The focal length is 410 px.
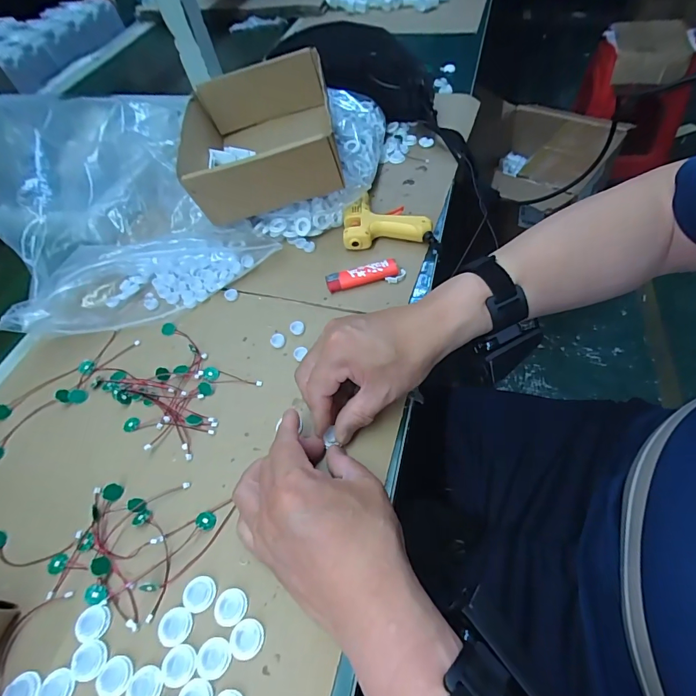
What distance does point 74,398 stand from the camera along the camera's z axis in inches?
16.77

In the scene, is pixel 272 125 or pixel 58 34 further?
pixel 58 34

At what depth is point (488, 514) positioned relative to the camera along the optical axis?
0.446 m

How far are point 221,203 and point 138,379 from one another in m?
0.216

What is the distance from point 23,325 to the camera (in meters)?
0.430

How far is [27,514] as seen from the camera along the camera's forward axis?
0.369 m

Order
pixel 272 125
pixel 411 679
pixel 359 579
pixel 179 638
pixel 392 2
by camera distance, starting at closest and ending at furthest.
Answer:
pixel 411 679, pixel 359 579, pixel 179 638, pixel 272 125, pixel 392 2

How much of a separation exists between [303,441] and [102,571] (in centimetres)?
17.4

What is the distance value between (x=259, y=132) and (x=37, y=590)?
58.4 cm

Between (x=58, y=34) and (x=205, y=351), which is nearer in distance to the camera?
(x=205, y=351)

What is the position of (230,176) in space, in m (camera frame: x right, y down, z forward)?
(-0.125, -0.187, 0.462)

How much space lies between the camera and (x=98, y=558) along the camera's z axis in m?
0.326

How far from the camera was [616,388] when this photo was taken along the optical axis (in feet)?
3.692

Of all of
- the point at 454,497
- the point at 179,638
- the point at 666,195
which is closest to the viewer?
the point at 179,638

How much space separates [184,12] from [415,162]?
39.5 cm

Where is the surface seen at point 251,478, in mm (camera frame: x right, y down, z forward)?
(-72, 100, 319)

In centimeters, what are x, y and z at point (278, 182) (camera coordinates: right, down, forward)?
(-7.7, -19.1, 48.4)

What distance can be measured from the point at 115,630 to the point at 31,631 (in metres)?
0.062

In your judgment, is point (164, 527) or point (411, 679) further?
point (164, 527)

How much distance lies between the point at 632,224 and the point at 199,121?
21.40 inches

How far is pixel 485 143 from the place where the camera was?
3.941 feet

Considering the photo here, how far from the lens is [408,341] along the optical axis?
31.9cm

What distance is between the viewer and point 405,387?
1.091ft
